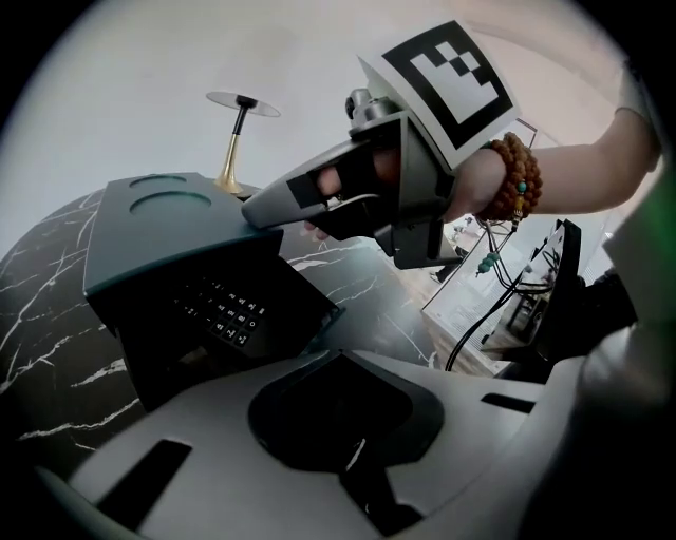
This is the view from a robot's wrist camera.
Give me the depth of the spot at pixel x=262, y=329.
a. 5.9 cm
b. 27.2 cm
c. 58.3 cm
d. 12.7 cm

d

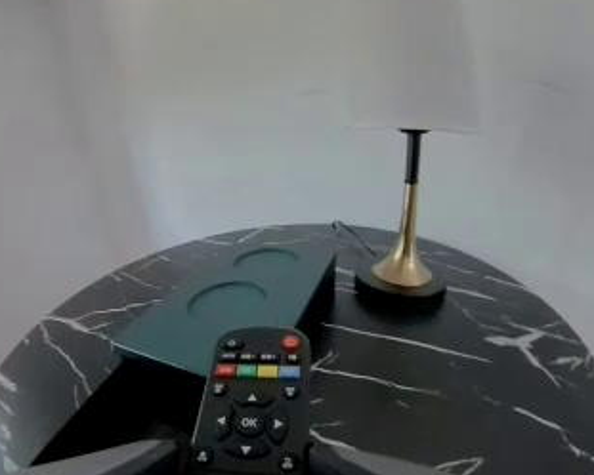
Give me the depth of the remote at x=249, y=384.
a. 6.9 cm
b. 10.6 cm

b

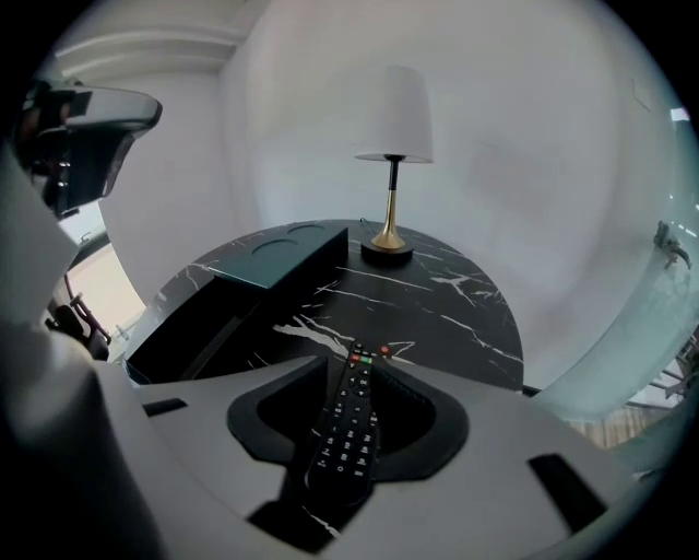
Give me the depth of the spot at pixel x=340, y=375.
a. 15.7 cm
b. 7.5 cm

a

